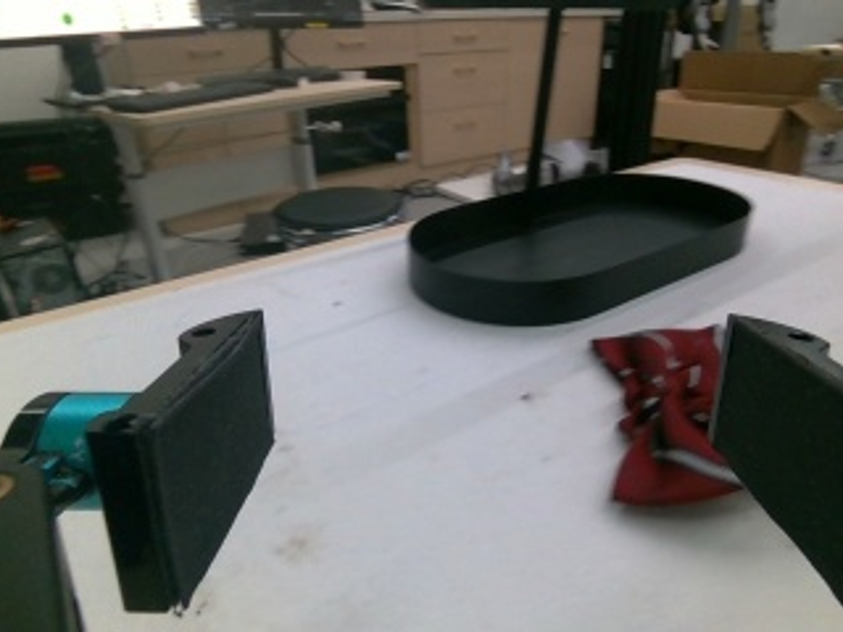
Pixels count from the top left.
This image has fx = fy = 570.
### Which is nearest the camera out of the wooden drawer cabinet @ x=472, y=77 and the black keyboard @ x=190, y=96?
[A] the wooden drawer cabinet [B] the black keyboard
B

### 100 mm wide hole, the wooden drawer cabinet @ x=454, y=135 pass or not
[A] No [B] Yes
A

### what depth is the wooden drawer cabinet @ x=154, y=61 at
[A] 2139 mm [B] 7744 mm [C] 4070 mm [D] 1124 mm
A

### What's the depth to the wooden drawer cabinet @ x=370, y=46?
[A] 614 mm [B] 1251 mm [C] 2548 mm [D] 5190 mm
C

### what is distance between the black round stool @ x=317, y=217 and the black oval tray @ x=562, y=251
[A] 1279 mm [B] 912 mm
B

